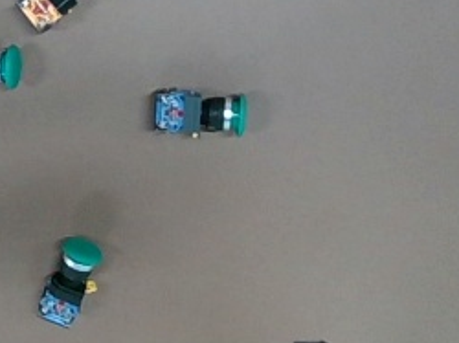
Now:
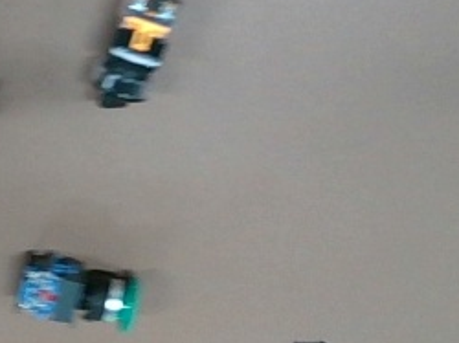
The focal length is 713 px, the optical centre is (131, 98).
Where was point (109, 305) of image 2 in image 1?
[225, 114]
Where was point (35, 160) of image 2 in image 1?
[151, 12]
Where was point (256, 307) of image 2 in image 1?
[343, 109]
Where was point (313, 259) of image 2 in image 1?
[380, 59]
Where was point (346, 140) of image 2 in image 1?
out of view
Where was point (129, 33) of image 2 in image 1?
out of view
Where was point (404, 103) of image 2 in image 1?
out of view
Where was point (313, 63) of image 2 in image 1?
out of view
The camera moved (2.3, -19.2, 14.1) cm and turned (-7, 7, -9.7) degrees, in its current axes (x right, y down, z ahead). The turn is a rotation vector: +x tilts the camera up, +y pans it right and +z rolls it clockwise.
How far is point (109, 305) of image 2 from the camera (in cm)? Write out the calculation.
In image 1: (225, 114)
Lens distortion: small
With the camera's turn undone = (225, 114) rotated by (7, -7, 9.7) degrees = (141, 35)
Shift in y = 35 - 305 = -270 px
Pixels from centre = 35 - 98 = -63 px
Depth = (focal length × move down - pixels from centre × move ahead) / shift = (713 × (-19.2) - (-63) × 14.1) / (-270) = (-13689.6 - (-888.3)) / (-270) = -12801.3 / (-270) = 47.4 cm
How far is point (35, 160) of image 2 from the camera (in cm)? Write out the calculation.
In image 1: (151, 12)
Lens distortion: small
With the camera's turn undone = (151, 12) rotated by (7, -7, 9.7) degrees = (86, -81)
Shift in y = -81 - 160 = -241 px
Pixels from centre = -81 - 98 = -179 px
Depth = (focal length × move down - pixels from centre × move ahead) / shift = (713 × (-19.2) - (-179) × 14.1) / (-241) = (-13689.6 - (-2523.9)) / (-241) = -11165.7 / (-241) = 46.3 cm
